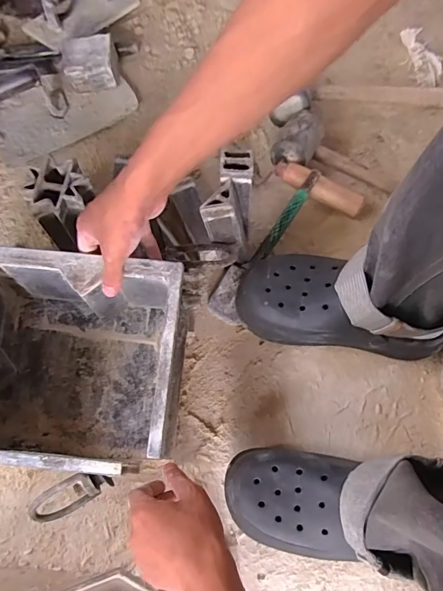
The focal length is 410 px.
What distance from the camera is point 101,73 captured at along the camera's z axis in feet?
2.311

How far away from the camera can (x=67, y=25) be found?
760 millimetres

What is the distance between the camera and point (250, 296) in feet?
1.683

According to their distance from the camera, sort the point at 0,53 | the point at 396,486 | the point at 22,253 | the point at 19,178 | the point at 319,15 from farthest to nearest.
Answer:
the point at 0,53
the point at 19,178
the point at 22,253
the point at 319,15
the point at 396,486

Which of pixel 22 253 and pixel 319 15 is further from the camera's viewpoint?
pixel 22 253

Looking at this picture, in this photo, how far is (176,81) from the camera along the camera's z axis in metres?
0.767

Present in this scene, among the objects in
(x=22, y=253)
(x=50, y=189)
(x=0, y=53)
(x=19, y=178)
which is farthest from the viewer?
(x=0, y=53)

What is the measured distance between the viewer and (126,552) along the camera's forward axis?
1.513 ft

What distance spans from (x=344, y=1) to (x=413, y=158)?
1.502ft

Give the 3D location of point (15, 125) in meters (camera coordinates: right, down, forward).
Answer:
(-0.312, -0.246, 0.695)

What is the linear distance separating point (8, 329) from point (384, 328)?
47.0 centimetres

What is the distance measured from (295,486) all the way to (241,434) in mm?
110

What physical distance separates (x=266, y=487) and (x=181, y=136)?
357 millimetres

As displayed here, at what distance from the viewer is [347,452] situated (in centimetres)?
50.1

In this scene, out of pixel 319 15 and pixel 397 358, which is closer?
pixel 319 15

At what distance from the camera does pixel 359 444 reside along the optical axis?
0.505 metres

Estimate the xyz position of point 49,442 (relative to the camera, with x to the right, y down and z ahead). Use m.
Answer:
(-0.219, 0.191, 0.503)

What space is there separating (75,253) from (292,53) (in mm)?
283

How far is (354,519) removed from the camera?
33.5cm

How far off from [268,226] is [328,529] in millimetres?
423

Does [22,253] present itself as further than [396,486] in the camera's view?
Yes

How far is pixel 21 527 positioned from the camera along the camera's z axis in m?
0.475

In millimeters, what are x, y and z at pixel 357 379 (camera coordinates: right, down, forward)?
(183, 117, 541)
